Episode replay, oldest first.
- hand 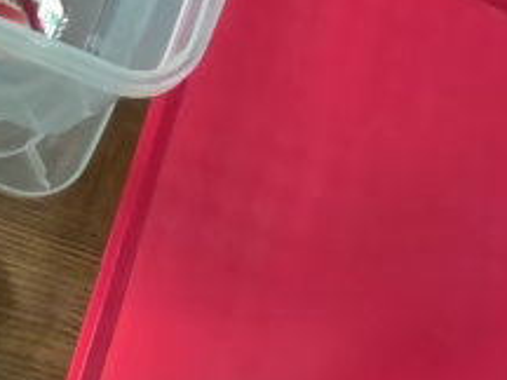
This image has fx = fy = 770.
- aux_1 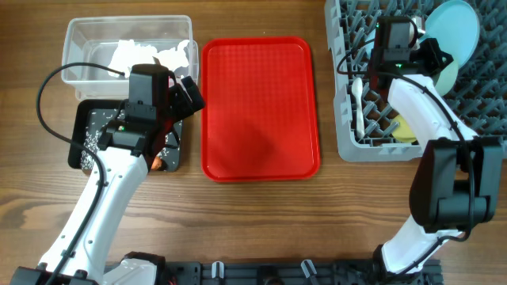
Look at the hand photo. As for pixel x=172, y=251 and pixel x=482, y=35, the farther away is pixel x=482, y=35.
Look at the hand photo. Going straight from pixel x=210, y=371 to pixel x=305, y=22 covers 0.16 meters.
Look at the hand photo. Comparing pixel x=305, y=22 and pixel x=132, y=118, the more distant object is pixel x=305, y=22.
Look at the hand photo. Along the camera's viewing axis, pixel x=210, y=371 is 0.29 meters out.
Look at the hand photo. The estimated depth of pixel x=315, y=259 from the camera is 0.32 meters.
